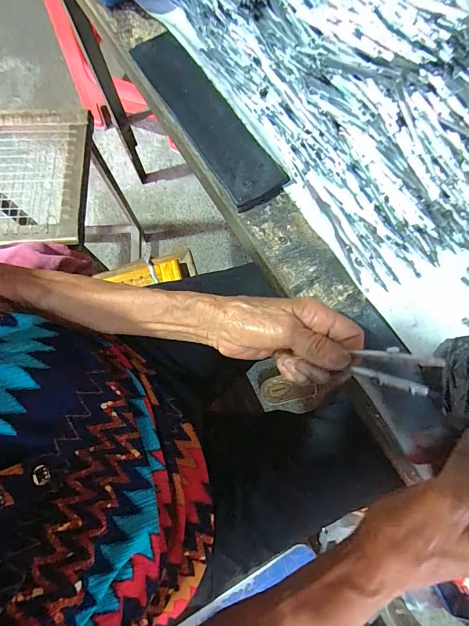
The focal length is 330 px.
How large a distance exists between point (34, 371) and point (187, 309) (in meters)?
0.113

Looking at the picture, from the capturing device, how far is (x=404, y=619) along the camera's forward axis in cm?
67.5

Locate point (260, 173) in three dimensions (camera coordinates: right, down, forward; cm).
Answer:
(2.5, -13.2, 31.5)

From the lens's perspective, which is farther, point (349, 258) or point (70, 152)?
point (70, 152)

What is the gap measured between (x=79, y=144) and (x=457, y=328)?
0.597 meters

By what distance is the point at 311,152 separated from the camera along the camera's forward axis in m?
0.325

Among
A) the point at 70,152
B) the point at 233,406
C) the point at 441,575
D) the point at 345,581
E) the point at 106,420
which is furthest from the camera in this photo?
the point at 70,152

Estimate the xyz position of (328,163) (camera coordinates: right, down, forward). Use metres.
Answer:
(0.089, -0.141, 0.317)

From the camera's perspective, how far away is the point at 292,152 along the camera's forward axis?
1.058 feet

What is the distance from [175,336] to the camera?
280 mm

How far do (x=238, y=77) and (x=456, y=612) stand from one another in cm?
116.0

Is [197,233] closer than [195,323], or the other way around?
[195,323]

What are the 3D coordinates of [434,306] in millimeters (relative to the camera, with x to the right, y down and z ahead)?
(179, -6, 300)

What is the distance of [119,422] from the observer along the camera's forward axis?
260mm

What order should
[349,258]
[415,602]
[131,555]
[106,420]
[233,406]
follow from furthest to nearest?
[415,602]
[233,406]
[349,258]
[106,420]
[131,555]

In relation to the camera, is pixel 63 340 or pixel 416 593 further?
pixel 416 593

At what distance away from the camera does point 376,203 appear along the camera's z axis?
309 mm

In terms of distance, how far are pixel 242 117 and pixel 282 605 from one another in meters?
0.397

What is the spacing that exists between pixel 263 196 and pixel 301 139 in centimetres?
6.9

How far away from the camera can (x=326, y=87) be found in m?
0.336

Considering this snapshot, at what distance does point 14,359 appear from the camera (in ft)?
0.743

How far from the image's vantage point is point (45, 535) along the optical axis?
0.637ft

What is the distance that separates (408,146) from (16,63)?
5.501 feet
